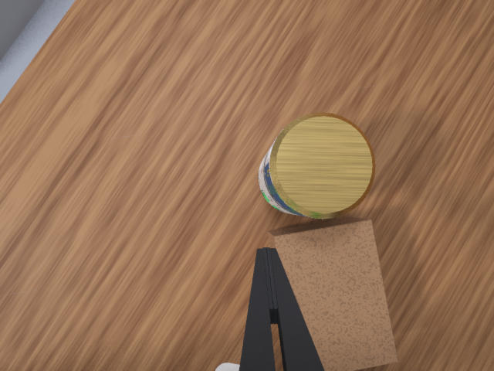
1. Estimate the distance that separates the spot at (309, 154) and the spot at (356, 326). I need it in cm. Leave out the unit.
15.8
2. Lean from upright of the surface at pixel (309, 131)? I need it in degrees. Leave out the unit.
90
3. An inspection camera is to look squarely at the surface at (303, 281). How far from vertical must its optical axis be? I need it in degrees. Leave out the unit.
0
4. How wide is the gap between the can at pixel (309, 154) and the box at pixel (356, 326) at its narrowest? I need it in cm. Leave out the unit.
1.2
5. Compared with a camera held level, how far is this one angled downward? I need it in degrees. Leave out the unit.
86
